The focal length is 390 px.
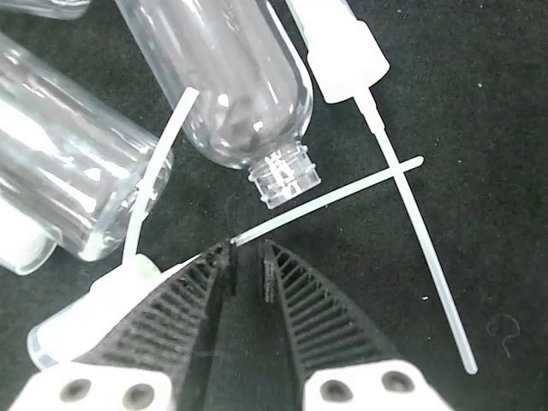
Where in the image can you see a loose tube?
(324, 200)

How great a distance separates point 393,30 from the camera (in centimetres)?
14.9

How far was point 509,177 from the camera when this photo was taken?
0.14m

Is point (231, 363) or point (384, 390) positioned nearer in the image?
point (384, 390)

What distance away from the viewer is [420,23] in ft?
0.49

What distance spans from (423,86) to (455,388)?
110mm

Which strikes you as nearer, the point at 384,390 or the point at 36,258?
the point at 384,390

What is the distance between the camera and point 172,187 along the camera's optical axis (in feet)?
0.46

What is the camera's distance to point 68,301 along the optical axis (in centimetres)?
13.5

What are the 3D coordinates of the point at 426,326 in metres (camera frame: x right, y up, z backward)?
(0.056, -0.045, -0.138)

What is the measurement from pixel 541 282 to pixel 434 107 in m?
0.07

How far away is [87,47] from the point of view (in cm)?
14.5

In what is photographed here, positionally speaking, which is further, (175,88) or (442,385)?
(442,385)

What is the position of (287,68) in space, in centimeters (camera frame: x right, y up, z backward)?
(0.5, 3.7, -11.0)

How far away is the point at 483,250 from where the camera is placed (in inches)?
5.55

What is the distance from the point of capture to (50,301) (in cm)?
13.6

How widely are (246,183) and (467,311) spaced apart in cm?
9.1

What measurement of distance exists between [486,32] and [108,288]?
0.16 meters
